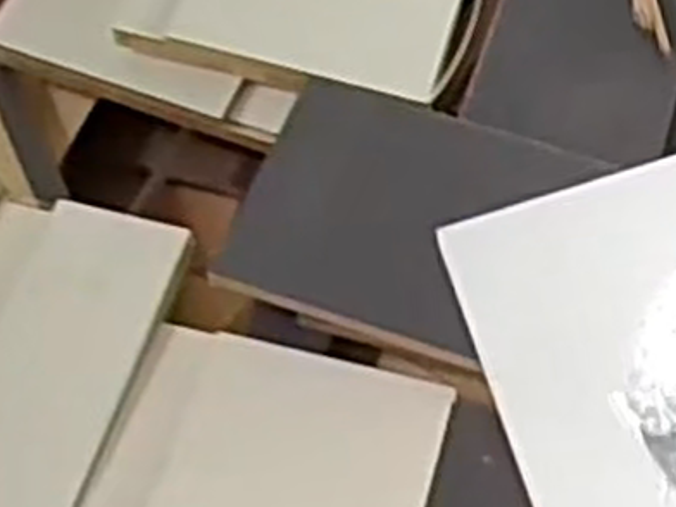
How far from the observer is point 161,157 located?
1.142 m

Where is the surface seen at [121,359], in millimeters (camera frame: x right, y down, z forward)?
(-152, 75, 984)

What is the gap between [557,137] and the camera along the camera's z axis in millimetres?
1028

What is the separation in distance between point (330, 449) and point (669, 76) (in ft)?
1.315

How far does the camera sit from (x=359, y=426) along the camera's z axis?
36.94 inches

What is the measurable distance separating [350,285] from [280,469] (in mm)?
149

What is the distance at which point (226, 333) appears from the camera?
997 millimetres

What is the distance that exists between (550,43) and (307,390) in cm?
34.6

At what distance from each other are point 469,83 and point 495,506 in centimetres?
35.3

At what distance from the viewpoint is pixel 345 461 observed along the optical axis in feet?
3.055

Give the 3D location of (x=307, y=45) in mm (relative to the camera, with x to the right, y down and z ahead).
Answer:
(-24, -171, 1103)

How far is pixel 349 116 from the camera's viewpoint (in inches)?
40.37

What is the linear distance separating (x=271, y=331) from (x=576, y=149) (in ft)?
0.892

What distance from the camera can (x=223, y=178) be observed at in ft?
3.739

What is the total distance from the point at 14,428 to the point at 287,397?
18.6 centimetres

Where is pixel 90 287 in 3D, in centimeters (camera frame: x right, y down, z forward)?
(-17.9, 2.4, 100.8)

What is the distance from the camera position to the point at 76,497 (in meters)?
0.937

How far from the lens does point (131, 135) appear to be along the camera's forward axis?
115.0 centimetres
